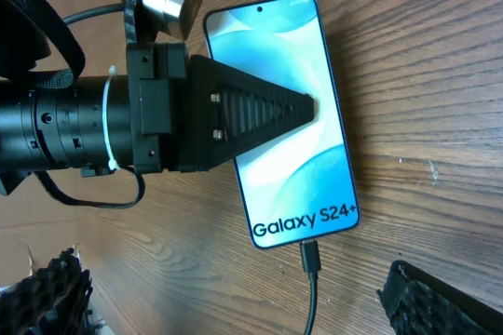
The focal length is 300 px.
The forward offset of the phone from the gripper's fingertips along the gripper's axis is 0.136 m.
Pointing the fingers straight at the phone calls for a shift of 0.015 m to the right and 0.066 m up.
